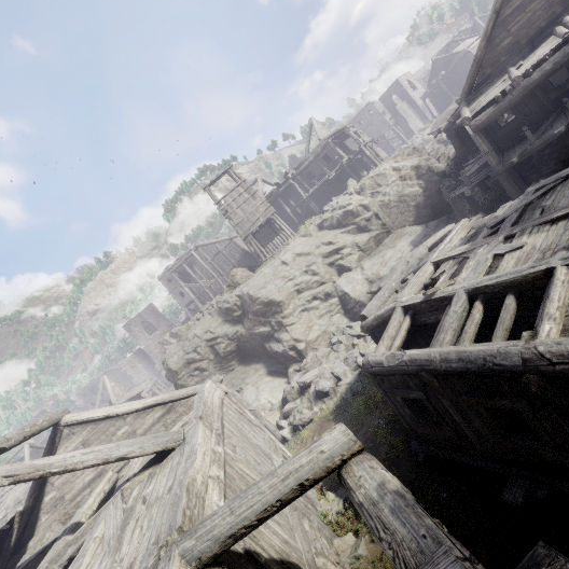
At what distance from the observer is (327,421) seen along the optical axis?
1462cm

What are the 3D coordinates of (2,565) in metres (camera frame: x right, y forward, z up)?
(-9.05, 11.43, -9.00)

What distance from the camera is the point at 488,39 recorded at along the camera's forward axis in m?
15.3

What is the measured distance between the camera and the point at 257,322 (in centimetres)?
2116

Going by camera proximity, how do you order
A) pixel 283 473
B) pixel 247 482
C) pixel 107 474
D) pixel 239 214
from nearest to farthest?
pixel 283 473 → pixel 247 482 → pixel 107 474 → pixel 239 214

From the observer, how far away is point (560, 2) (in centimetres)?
1371

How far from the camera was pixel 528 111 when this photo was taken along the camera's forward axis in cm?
1563

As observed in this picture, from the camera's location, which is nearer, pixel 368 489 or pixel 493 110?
pixel 368 489

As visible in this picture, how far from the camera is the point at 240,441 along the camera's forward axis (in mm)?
9975

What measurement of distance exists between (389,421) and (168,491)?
798cm

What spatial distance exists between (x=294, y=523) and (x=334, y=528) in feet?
7.48

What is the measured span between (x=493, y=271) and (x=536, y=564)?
5.60 m

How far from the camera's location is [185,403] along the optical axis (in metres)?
12.8

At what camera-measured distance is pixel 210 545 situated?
396 centimetres

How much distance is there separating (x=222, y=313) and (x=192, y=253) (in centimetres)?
2650

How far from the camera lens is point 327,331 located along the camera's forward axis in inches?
770

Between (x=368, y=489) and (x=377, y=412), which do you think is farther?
(x=377, y=412)

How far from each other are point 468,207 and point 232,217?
1800cm

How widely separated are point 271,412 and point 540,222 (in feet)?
47.1

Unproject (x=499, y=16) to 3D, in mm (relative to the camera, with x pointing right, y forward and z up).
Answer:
(9490, 14819, 11837)

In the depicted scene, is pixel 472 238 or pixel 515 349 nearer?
pixel 515 349

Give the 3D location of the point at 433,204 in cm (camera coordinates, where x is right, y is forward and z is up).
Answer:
(1064, 2427, 575)

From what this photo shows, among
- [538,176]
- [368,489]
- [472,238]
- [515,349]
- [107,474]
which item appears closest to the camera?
[368,489]
